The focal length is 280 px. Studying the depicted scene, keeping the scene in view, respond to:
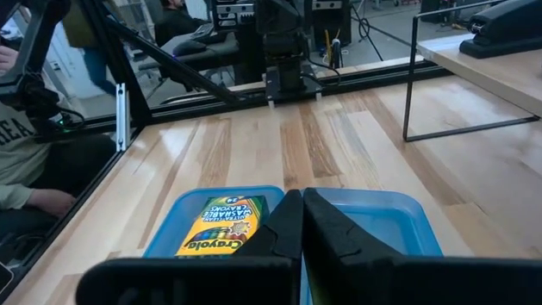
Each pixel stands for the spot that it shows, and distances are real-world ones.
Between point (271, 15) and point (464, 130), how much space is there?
0.34 meters

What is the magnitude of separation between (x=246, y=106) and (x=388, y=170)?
1.223 ft

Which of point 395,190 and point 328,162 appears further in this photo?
point 328,162

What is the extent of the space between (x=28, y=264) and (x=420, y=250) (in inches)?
17.92

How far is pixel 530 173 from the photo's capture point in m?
0.33

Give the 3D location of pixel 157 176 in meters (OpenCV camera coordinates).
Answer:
(-0.192, 0.040, 0.471)

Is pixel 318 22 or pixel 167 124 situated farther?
pixel 167 124

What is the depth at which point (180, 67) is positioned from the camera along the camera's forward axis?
0.62 meters

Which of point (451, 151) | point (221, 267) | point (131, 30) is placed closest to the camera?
point (221, 267)

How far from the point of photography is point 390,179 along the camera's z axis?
36.6cm

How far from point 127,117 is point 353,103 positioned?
48.1cm

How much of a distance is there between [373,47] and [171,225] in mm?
3996

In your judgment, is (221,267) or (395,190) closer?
(221,267)

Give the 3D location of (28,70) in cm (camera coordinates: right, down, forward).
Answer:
(-51.8, -17.6, 59.4)

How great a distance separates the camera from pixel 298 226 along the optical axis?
0.07 meters

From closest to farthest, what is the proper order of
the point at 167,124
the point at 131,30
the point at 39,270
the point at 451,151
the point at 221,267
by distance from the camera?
the point at 221,267 → the point at 39,270 → the point at 451,151 → the point at 131,30 → the point at 167,124

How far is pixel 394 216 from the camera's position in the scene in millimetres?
308

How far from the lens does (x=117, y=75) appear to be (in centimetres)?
60.0

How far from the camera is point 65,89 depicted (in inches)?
135.72

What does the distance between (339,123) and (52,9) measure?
26.44 inches

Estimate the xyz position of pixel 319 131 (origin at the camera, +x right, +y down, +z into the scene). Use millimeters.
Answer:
(87, -38, 505)

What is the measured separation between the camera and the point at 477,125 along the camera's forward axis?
0.44 metres

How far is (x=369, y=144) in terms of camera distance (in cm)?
44.3
